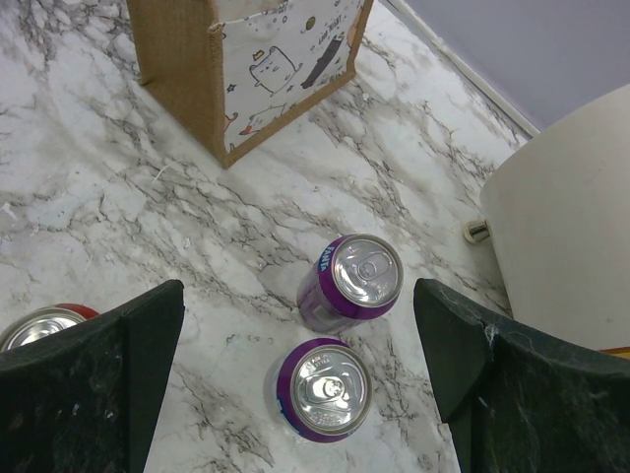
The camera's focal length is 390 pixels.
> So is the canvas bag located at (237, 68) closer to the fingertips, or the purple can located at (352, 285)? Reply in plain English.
That's the purple can.
